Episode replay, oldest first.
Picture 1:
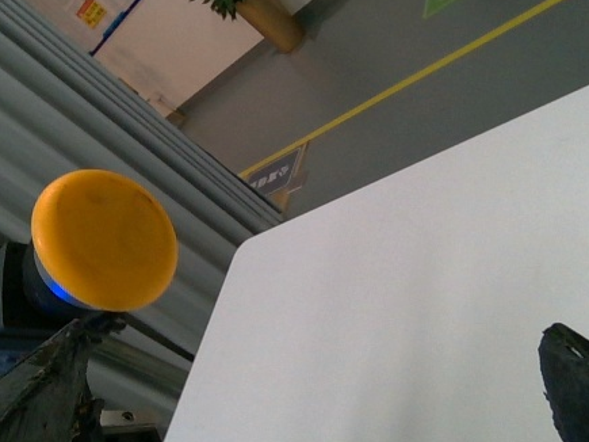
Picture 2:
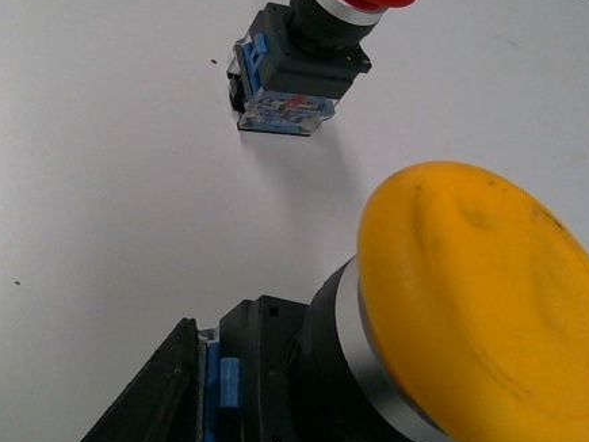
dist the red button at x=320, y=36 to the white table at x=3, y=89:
0.100 m
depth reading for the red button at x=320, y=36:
0.167 m
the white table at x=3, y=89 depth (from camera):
0.161 m
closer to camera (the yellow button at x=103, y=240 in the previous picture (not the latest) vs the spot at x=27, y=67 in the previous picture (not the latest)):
the yellow button at x=103, y=240 in the previous picture (not the latest)
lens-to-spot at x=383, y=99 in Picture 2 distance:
0.245 m
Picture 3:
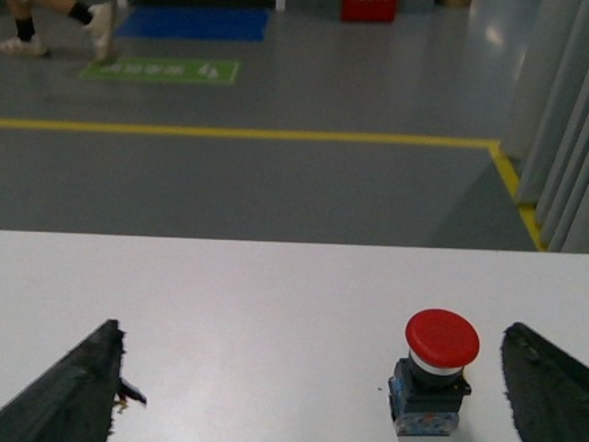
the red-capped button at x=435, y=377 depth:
0.286 m
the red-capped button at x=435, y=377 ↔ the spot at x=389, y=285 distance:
0.138 m
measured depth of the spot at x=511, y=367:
0.099 m
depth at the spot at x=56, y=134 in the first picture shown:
1.728 m
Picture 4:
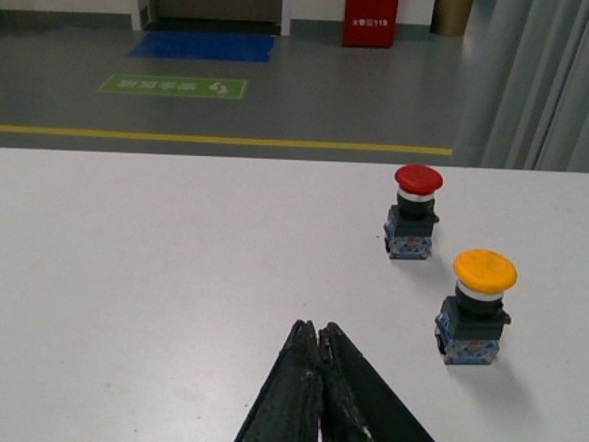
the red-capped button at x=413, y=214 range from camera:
0.444 m
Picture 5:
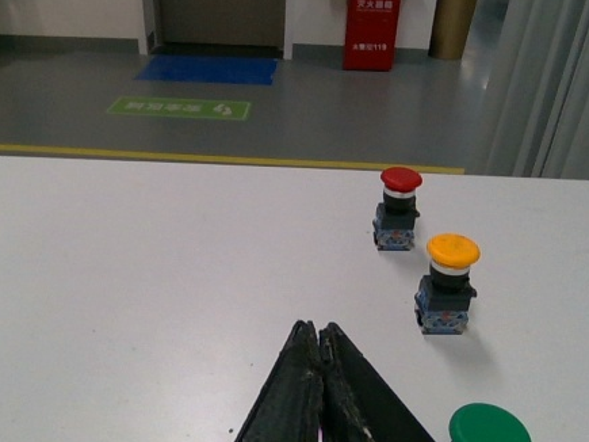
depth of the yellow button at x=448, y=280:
0.401 m
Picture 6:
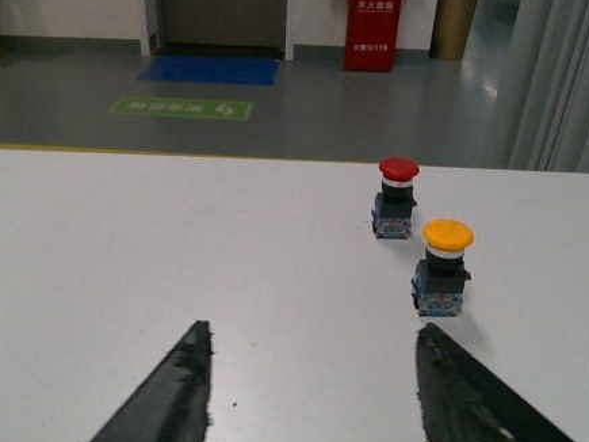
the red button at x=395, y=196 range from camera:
0.519 m
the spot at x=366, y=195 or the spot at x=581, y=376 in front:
the spot at x=581, y=376
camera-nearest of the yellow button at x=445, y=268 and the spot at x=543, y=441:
the spot at x=543, y=441
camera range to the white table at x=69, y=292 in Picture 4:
0.409 m
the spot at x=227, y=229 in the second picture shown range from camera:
0.177 m
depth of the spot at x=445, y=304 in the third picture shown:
0.408 m
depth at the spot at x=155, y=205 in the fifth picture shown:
0.580 m
